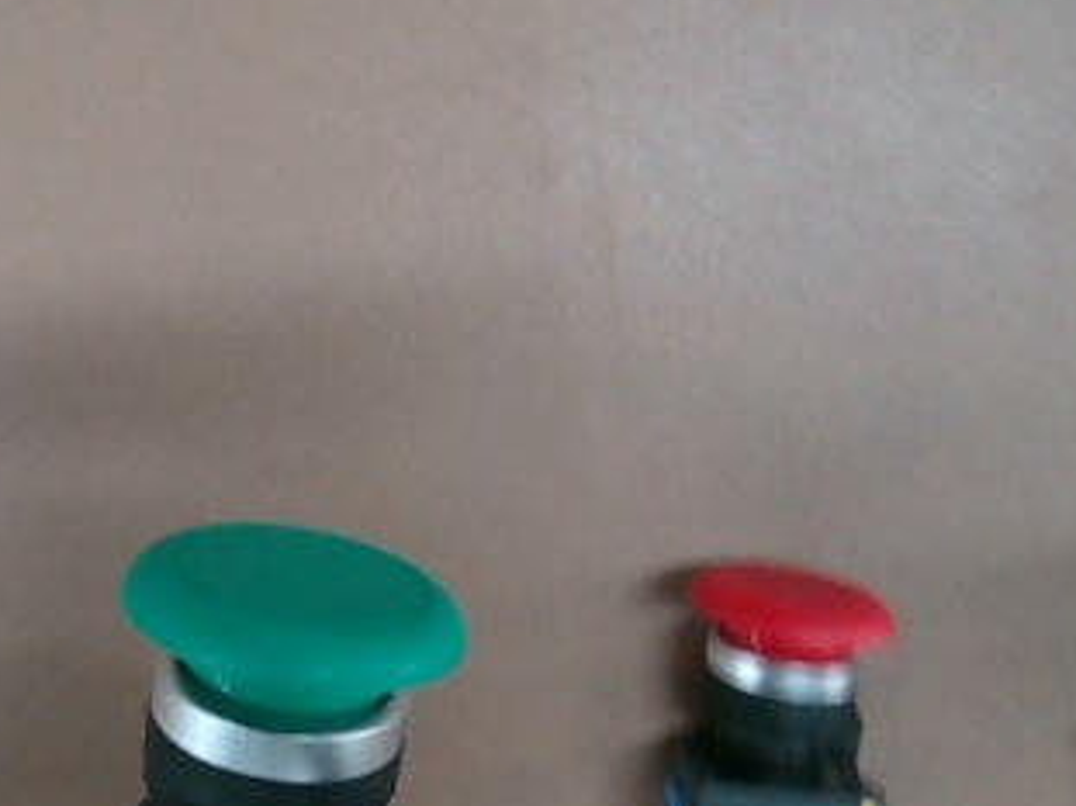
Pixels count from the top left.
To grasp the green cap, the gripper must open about 37 millimeters.
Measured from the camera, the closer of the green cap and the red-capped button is the green cap.
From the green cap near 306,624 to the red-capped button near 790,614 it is 138 millimeters.
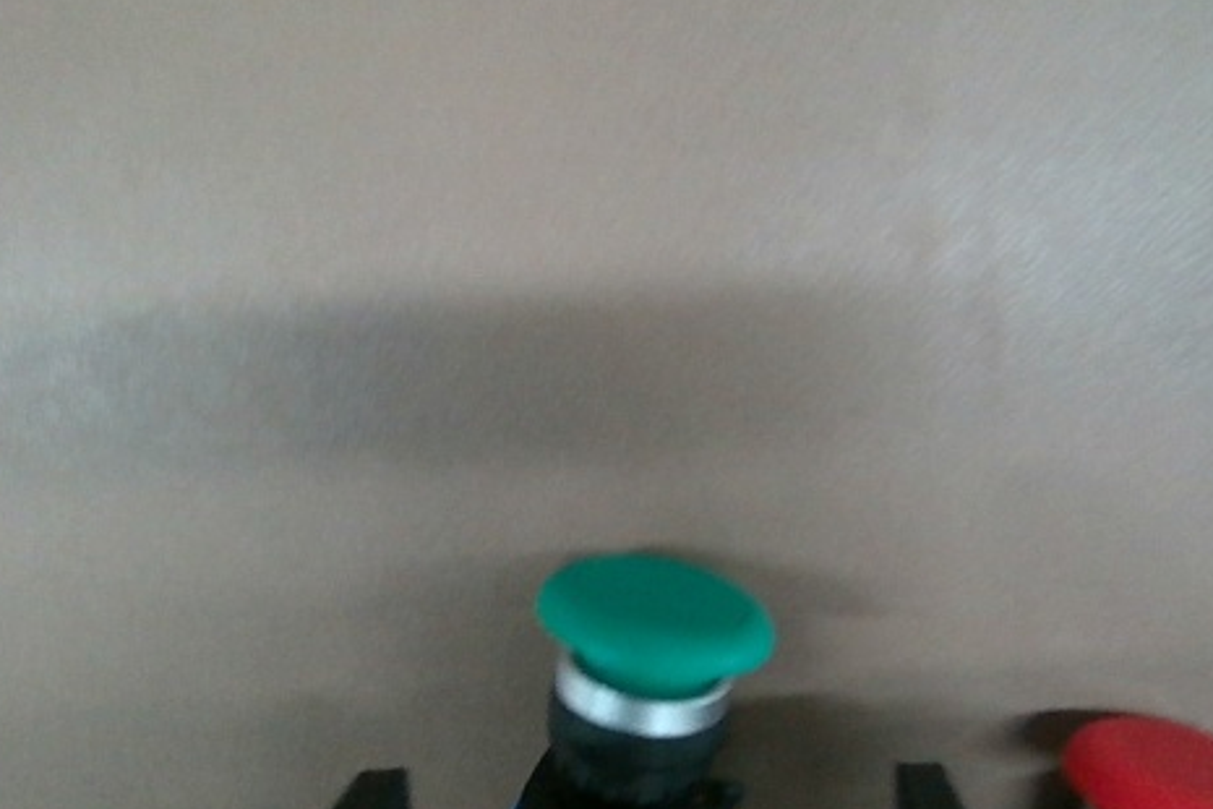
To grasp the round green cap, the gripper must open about 36 millimeters.
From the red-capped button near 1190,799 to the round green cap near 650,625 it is 88 millimeters.
